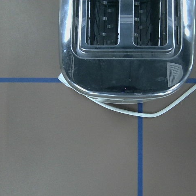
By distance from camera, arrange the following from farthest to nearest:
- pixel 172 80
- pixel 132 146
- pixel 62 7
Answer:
1. pixel 132 146
2. pixel 62 7
3. pixel 172 80

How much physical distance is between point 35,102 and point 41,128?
5.4 cm

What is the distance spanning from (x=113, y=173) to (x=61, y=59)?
25.6cm

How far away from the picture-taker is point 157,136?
0.380m

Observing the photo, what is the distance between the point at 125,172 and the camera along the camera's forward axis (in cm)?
38.4

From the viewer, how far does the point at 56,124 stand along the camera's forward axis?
414mm

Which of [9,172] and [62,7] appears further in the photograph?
[9,172]

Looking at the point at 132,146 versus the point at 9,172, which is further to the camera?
the point at 9,172

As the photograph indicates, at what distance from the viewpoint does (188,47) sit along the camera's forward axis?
0.208 metres

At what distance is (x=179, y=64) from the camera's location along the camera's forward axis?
0.208 metres

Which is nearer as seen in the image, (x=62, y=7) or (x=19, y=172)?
(x=62, y=7)

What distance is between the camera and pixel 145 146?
0.383 metres

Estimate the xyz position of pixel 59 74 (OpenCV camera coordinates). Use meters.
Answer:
(-0.077, -0.048, 0.422)

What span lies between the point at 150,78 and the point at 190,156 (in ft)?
0.785

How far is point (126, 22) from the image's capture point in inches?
8.64

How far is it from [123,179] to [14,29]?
1.255 ft

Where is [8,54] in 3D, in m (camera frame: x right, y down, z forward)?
(-0.186, -0.090, 0.444)

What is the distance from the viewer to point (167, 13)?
217 millimetres

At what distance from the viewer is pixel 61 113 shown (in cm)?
41.5

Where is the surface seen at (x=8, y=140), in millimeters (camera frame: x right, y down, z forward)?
(-178, 85, 427)

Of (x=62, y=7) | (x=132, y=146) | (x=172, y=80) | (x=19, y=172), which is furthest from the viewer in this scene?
(x=19, y=172)

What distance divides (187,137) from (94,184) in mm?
203

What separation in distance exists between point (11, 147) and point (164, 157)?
0.307m
